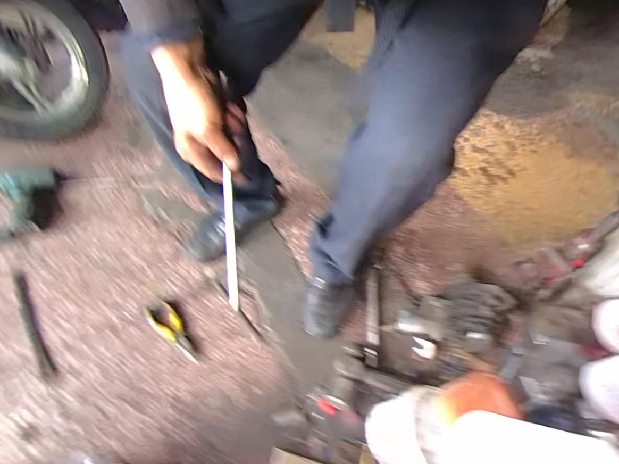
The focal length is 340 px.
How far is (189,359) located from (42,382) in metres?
0.25

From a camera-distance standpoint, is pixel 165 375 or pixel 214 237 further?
pixel 214 237

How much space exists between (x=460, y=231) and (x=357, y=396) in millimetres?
537

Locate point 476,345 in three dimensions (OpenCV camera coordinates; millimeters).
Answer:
(338, 230, 680)

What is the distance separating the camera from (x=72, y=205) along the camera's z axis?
0.87m

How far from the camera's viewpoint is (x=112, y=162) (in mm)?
986

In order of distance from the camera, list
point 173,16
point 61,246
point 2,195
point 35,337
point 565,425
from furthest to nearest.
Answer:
point 2,195, point 61,246, point 35,337, point 565,425, point 173,16

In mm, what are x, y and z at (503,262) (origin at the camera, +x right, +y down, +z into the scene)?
(484, 76, 841)

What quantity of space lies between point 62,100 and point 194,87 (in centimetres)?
93.7

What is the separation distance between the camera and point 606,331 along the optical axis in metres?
0.45

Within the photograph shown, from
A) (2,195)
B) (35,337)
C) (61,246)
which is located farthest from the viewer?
(2,195)

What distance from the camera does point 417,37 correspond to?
34.9 cm

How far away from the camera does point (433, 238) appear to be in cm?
89.2

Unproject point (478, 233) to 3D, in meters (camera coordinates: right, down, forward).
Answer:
(0.456, 0.004, 0.908)

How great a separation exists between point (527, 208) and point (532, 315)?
424 millimetres

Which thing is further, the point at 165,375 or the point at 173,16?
the point at 165,375

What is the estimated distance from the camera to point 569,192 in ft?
3.47

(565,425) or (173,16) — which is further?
(565,425)

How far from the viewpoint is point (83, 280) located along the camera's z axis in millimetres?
747

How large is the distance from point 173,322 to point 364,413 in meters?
0.40

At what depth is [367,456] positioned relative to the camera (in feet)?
1.85

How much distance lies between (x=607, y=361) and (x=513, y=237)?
542 mm

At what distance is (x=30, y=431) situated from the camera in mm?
567
